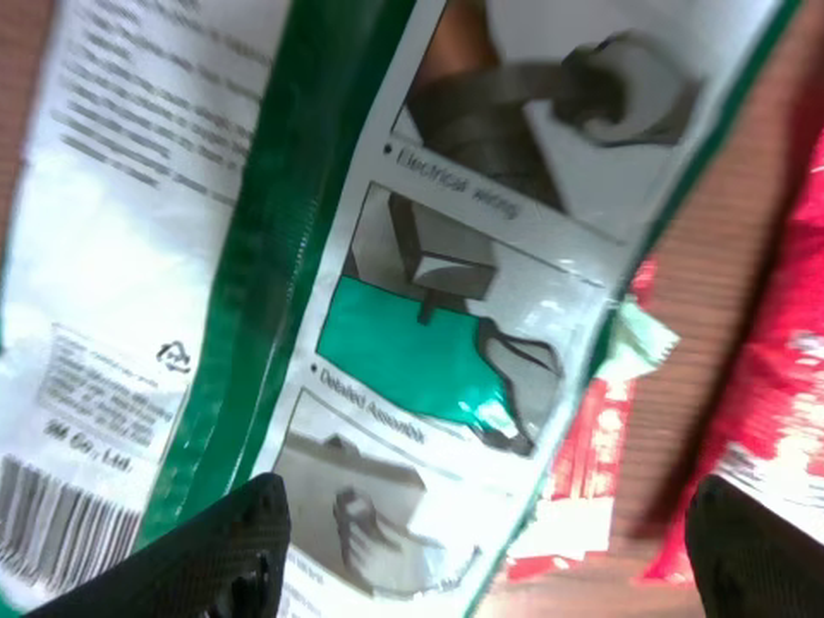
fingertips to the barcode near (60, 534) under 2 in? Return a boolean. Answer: false
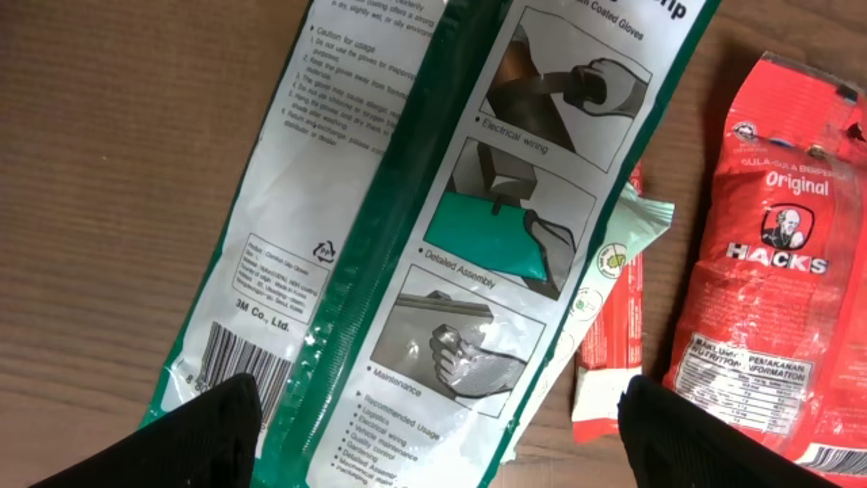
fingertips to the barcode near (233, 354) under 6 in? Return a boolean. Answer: true
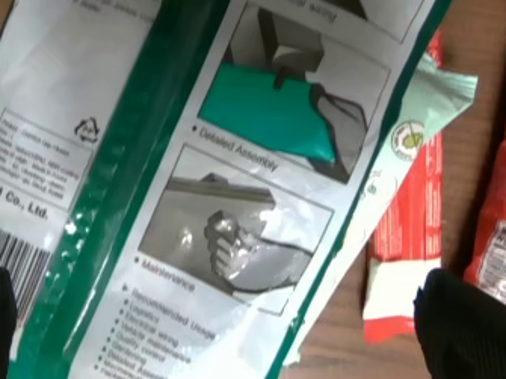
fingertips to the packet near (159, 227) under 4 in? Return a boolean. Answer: true
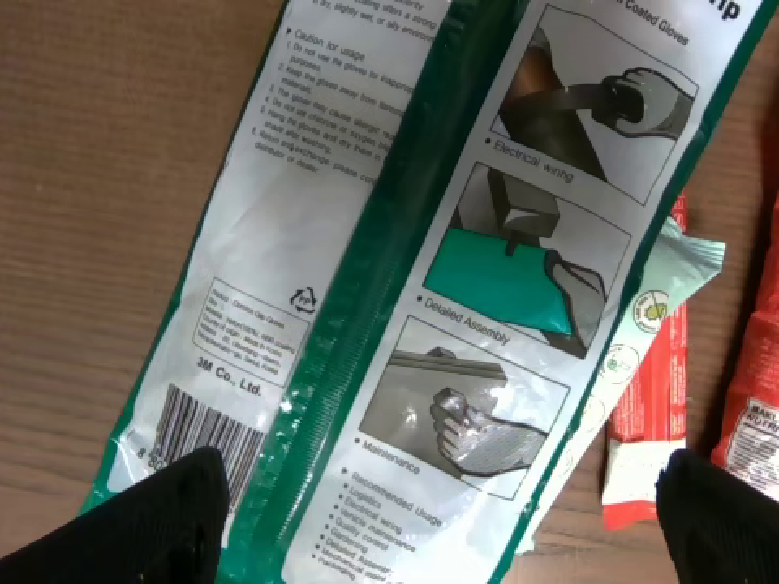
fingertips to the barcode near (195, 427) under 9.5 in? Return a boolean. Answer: true
